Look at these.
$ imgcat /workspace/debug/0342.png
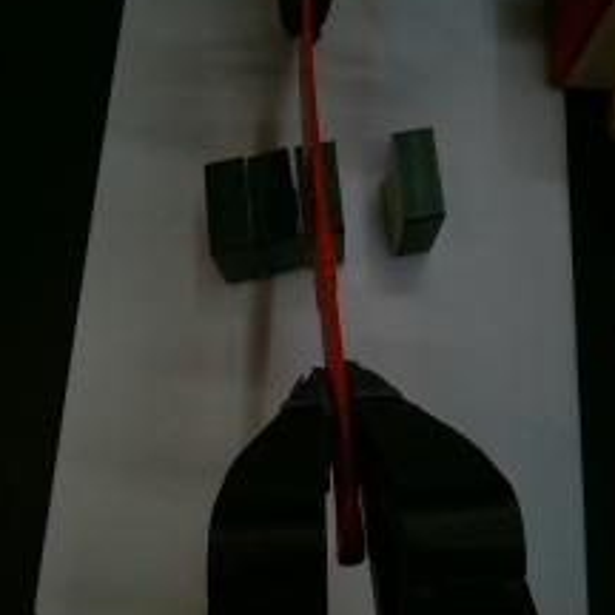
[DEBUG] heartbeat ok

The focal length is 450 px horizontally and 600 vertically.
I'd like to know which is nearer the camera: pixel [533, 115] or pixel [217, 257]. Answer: Pixel [217, 257].
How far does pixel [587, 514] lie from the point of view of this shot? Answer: 21.7 centimetres.
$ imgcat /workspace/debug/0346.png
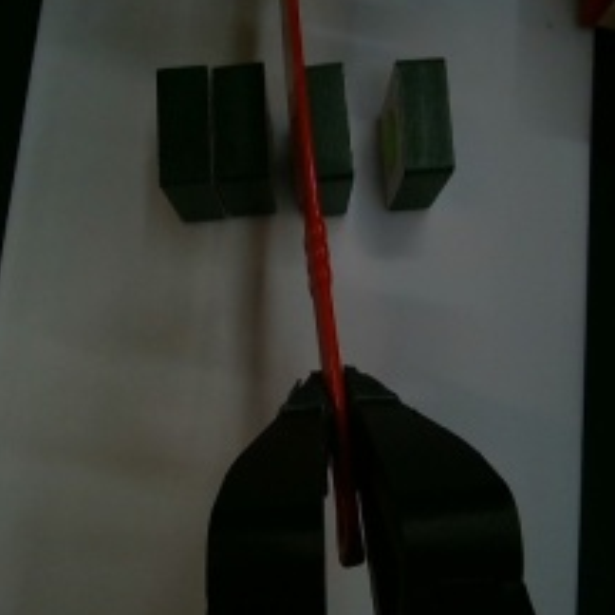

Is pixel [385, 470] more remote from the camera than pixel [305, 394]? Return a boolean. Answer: False
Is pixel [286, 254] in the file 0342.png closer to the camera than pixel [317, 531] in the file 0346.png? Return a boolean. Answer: False
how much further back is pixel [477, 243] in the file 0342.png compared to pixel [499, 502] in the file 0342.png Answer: 17.6 centimetres.
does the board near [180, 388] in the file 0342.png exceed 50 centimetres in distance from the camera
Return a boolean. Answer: False
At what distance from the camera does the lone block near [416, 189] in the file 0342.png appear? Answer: 21.4 centimetres.
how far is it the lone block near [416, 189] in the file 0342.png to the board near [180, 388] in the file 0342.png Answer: 14.6 centimetres.
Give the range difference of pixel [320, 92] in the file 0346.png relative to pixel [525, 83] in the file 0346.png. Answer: -4.2 centimetres.
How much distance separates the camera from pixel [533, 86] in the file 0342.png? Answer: 26.2 centimetres.
